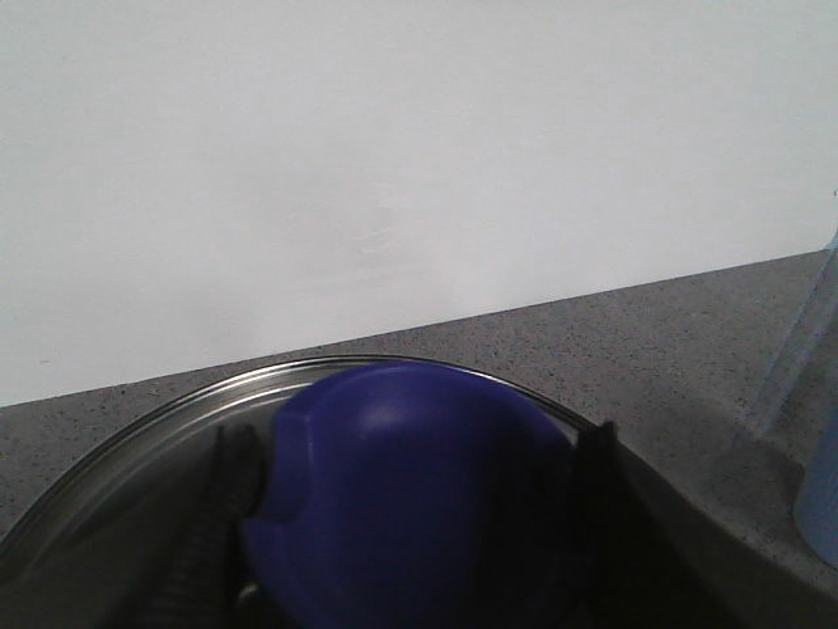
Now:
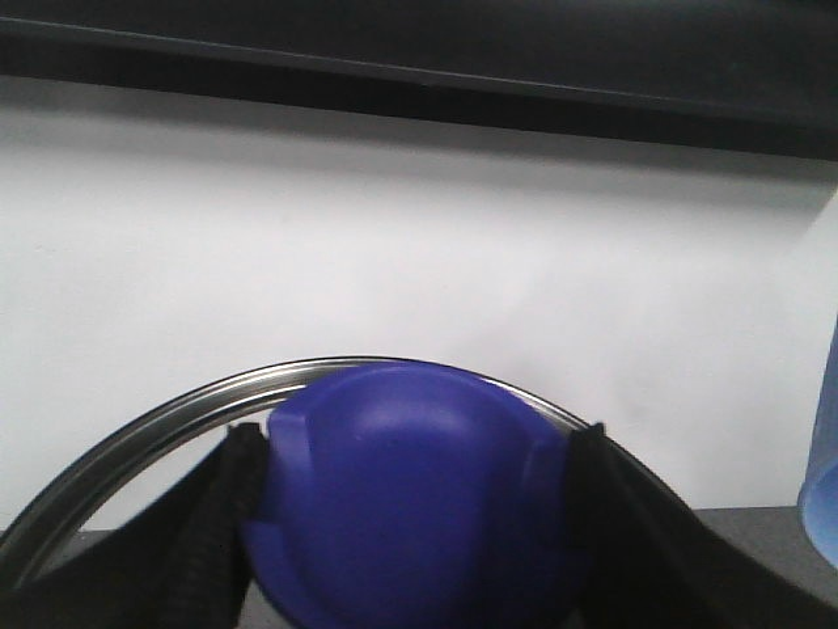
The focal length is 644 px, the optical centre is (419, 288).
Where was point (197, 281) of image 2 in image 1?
out of view
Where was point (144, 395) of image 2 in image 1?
out of view
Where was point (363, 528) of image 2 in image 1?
moved
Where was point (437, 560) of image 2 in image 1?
moved
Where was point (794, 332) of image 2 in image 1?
[551, 97]
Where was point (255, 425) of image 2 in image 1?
on the gripper
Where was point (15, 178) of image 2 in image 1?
out of view
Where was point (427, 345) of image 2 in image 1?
[64, 149]
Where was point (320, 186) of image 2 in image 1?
out of view
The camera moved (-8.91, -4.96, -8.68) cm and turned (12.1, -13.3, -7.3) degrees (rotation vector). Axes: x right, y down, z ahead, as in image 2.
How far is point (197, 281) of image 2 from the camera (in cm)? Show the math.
Same point in image 1: out of view, so can't triangulate
Depth ≈ 37.6 cm
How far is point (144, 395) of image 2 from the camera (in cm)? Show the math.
Same point in image 1: out of view, so can't triangulate
Depth ≈ 40.1 cm
